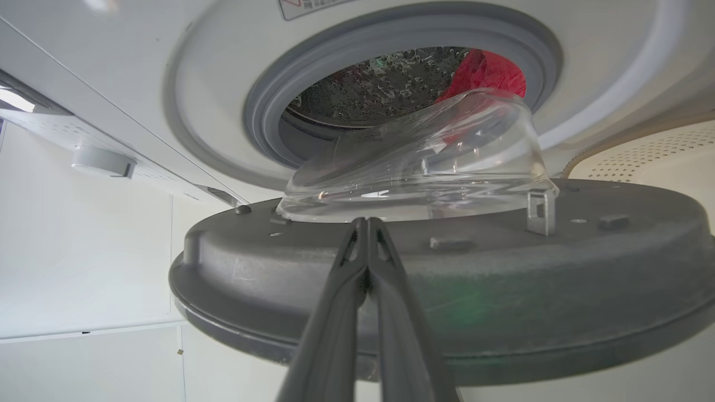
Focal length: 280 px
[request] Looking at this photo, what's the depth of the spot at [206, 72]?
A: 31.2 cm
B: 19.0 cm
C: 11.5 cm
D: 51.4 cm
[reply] B
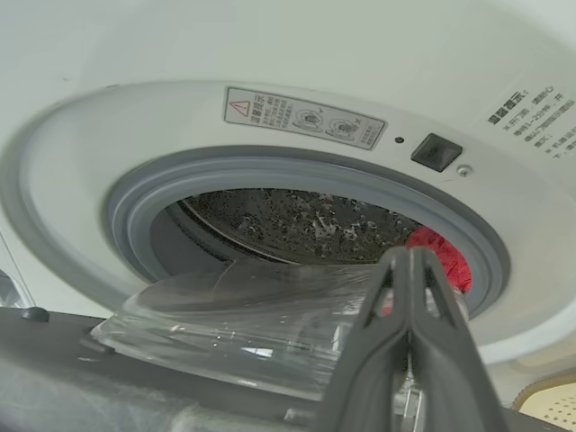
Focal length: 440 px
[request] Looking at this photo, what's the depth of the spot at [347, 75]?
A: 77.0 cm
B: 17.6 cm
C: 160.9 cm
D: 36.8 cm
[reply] B
